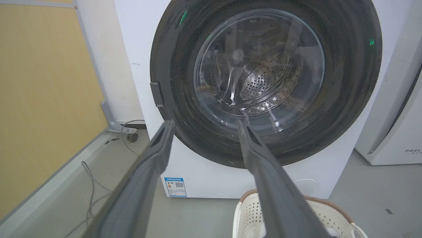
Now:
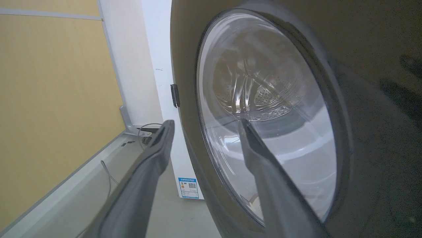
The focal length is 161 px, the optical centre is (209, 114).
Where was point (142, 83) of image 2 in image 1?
[124, 77]
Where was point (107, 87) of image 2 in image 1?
[85, 82]
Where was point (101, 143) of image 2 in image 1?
[82, 142]
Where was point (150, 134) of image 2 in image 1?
[135, 130]
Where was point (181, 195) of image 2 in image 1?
[168, 195]
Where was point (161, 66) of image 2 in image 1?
[138, 60]
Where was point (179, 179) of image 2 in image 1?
[165, 179]
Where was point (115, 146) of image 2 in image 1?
[98, 145]
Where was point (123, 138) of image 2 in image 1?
[106, 136]
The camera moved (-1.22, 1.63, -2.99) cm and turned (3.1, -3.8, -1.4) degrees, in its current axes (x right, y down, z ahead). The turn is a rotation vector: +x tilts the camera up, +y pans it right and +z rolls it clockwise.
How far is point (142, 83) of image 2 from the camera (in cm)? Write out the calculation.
Match in image 1: (124, 77)
Lens distortion: small
Corrected for the turn = (124, 77) rotated by (-3.1, 3.8, 1.4) degrees = (139, 85)
Disparity in x = 139 − 142 = -3 px, too small to triangulate
Depth ≈ 103.7 cm
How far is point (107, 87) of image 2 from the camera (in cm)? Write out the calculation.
Match in image 1: (85, 82)
Lens distortion: small
Corrected for the turn = (85, 82) rotated by (-3.1, 3.8, 1.4) degrees = (103, 90)
Disparity in x = 103 − 107 = -4 px, too small to triangulate
Depth ≈ 96.1 cm
